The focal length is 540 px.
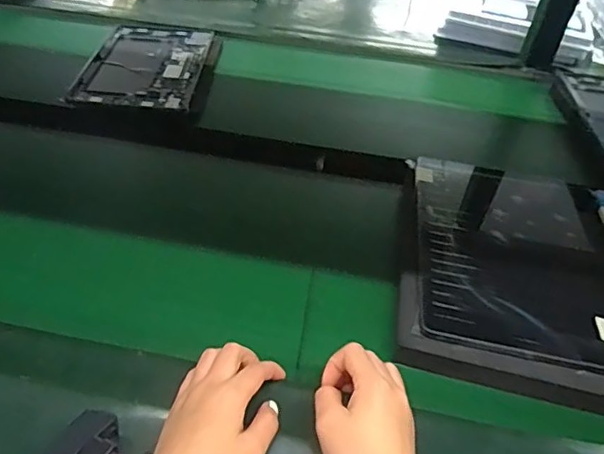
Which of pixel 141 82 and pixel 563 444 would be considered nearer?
pixel 563 444

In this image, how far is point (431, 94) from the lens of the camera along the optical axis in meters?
0.893

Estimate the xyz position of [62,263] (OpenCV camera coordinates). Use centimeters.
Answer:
(-24.8, 3.7, 54.7)

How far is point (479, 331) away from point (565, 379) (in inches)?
2.86

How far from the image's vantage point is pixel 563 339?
1.569 feet

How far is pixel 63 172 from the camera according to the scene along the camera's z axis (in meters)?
0.732

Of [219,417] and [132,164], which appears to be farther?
[132,164]

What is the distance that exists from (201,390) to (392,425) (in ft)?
0.436

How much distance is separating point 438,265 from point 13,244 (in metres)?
0.444

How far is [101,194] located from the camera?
2.400 ft

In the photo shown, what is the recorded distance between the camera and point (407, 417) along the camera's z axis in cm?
39.2

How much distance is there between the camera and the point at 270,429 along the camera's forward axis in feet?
1.305

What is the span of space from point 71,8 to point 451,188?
785 mm

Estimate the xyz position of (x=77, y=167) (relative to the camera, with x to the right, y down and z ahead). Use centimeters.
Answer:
(-31.4, -8.3, 72.9)

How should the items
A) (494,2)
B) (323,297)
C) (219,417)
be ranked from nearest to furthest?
(219,417) → (323,297) → (494,2)

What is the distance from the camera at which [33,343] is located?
44.8cm

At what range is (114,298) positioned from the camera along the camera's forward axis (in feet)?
1.754

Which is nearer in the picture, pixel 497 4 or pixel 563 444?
pixel 563 444

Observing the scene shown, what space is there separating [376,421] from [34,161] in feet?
1.970

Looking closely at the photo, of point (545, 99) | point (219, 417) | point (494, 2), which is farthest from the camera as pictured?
point (494, 2)

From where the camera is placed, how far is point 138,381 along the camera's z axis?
0.437 metres

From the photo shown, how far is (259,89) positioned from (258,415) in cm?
56.4

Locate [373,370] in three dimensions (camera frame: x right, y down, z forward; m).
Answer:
(0.049, 0.101, 0.403)
